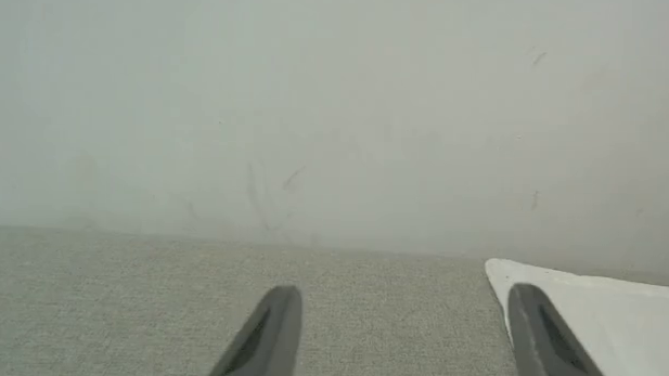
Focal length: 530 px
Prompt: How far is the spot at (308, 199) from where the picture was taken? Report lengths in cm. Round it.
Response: Measured from the camera, the spot at (308, 199) is 50 centimetres away.

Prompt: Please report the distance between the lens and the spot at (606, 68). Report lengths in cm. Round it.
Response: The spot at (606, 68) is at a depth of 42 centimetres.

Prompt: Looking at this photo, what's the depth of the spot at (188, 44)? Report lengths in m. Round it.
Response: Looking through the camera, the spot at (188, 44) is about 0.45 metres away.

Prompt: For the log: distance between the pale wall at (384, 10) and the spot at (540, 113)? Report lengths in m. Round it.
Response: The pale wall at (384, 10) and the spot at (540, 113) are 0.16 metres apart.

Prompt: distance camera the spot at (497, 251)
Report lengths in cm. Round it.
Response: Relative to the camera, the spot at (497, 251) sits at a depth of 51 centimetres.

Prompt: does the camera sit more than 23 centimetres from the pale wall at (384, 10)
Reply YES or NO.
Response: YES.

